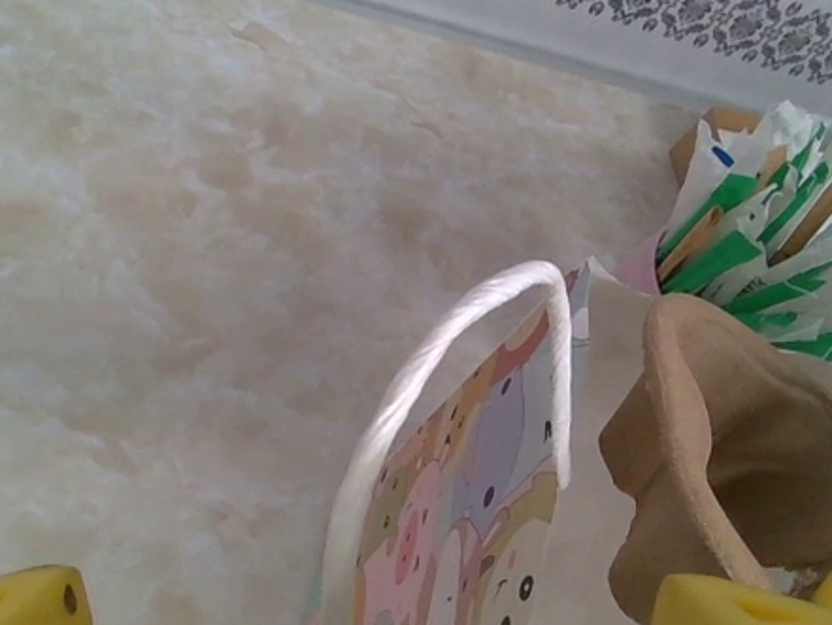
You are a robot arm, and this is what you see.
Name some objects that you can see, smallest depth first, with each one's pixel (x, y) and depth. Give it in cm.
- green white paper packet: [734, 248], 31.0 cm
- green white paper packet: [804, 327], 32.1 cm
- pink cup: [638, 270], 39.1 cm

